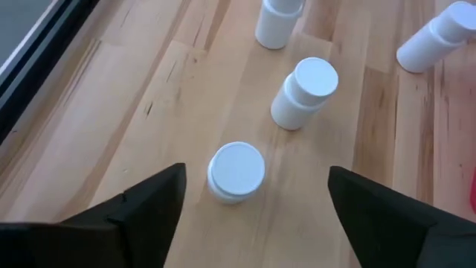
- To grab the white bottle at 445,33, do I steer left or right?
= right
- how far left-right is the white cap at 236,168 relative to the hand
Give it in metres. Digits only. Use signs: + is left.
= 0.012
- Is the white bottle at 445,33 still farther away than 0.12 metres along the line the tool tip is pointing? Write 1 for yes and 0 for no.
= 1
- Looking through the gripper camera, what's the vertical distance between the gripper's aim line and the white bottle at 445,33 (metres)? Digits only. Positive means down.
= -0.070
